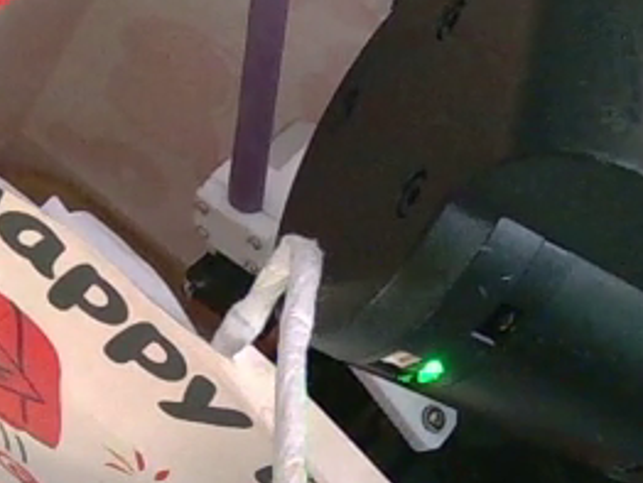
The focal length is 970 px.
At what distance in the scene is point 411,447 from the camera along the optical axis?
0.220 m

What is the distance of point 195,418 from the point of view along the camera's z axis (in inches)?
6.44

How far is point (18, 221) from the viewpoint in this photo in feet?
0.477

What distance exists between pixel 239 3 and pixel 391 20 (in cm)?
9.4

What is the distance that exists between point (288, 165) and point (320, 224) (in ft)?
0.262

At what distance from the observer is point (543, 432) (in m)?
0.137

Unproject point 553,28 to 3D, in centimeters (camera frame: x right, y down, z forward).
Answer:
(2.5, -2.3, 10.6)

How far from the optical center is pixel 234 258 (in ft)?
0.728

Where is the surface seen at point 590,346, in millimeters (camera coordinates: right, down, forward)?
(33, 13, 120)

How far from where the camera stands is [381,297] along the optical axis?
117 millimetres

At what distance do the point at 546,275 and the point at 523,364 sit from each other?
0.55 inches

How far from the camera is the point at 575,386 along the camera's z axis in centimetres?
12.4

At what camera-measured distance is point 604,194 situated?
0.100m

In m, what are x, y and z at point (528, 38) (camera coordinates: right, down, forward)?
(0.023, -0.022, 0.108)

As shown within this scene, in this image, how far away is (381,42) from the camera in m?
0.151
